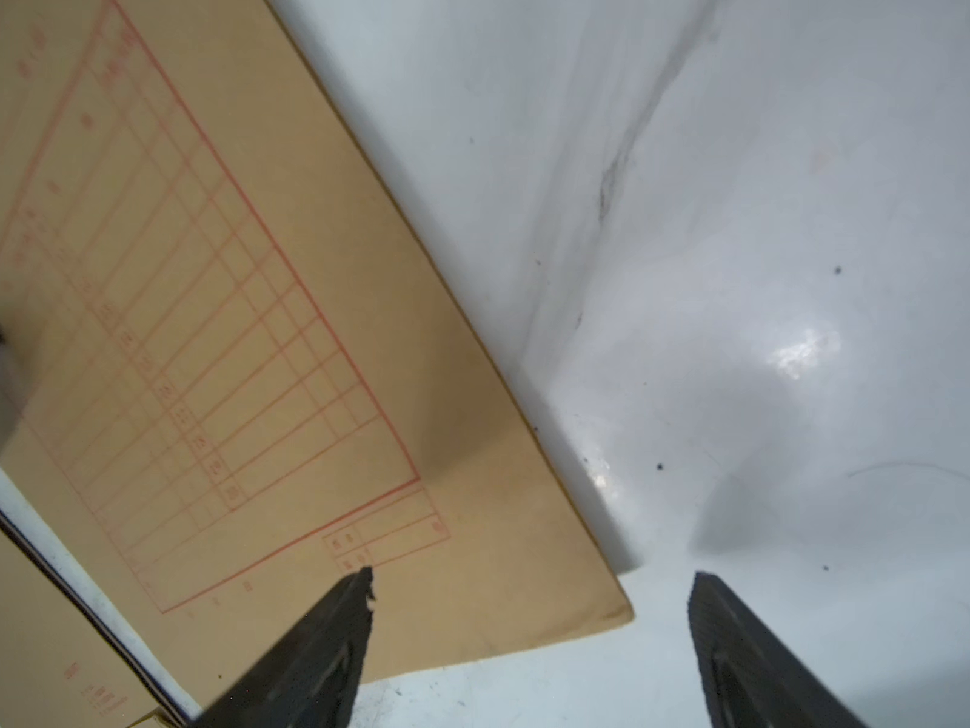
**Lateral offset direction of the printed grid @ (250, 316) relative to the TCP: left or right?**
left

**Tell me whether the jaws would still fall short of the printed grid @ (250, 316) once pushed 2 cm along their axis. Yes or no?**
yes

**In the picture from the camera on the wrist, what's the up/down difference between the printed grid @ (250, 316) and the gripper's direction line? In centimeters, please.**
4.5 cm up

